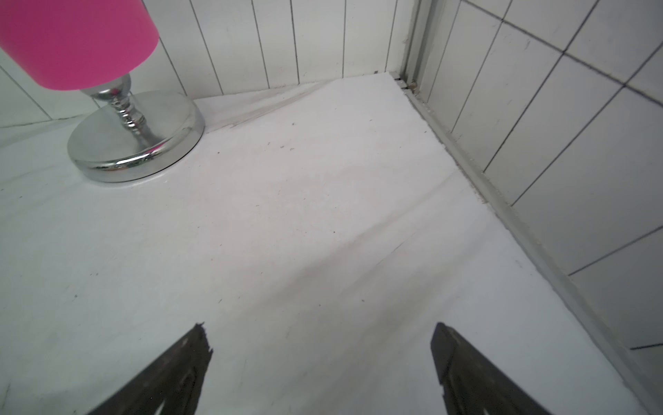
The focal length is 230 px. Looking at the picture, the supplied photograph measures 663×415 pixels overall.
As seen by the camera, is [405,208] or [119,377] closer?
[119,377]

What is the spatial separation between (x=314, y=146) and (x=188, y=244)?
16.7 cm

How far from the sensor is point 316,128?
306 mm

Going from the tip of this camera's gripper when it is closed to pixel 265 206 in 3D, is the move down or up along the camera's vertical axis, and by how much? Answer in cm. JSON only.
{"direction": "up", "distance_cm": 5.2}

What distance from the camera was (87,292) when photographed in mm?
186

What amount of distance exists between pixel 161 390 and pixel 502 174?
1.083 ft

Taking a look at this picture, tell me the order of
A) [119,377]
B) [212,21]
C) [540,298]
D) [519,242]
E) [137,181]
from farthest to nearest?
1. [212,21]
2. [137,181]
3. [519,242]
4. [540,298]
5. [119,377]

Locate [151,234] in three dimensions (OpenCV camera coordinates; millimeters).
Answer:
(-160, 24, 217)

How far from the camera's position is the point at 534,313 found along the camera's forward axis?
0.167 metres

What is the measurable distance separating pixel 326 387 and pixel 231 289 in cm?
9.5

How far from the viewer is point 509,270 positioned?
187 millimetres

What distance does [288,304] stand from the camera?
17.4 cm

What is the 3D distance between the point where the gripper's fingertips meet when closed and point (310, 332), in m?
0.074

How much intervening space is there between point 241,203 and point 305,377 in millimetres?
153

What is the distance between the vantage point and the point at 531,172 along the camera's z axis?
24.1 centimetres

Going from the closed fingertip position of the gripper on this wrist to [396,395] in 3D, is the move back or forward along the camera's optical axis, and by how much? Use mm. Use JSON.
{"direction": "forward", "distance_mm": 45}

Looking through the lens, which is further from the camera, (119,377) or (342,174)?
(342,174)

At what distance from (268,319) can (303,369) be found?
39mm

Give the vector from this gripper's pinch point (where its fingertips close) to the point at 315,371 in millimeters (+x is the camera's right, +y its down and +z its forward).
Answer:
(-6, 47, 53)

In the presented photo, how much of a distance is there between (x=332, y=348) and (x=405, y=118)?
11.06 inches

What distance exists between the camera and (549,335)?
6.24 inches

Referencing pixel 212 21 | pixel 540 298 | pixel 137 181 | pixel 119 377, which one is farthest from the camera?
pixel 212 21

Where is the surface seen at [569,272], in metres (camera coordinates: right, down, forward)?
(0.212, 0.052, 0.199)

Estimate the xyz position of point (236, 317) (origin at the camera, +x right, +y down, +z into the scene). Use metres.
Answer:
(-0.063, 0.075, 0.170)

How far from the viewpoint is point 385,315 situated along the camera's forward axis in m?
0.167

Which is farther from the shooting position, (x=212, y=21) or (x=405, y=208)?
(x=212, y=21)

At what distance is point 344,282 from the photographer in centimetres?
18.2
